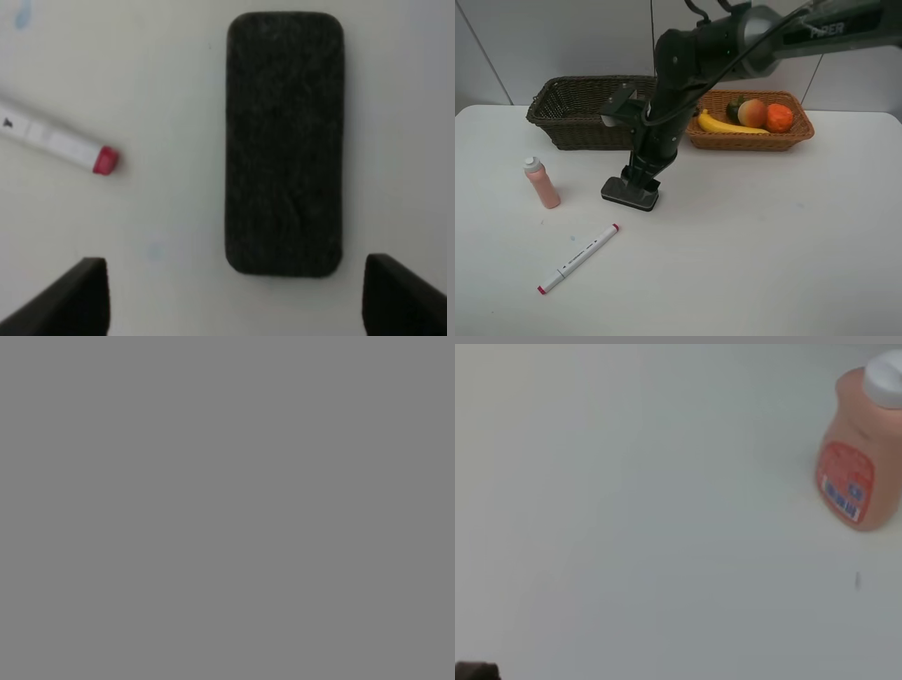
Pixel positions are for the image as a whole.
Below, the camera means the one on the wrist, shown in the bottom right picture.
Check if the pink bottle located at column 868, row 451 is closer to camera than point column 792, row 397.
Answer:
yes
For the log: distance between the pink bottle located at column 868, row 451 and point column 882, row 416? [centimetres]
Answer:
2.6
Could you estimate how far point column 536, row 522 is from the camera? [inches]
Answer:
16.9
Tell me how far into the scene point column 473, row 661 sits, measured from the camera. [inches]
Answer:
15.1
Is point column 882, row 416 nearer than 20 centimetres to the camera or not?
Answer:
no
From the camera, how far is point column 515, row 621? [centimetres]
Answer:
39.6
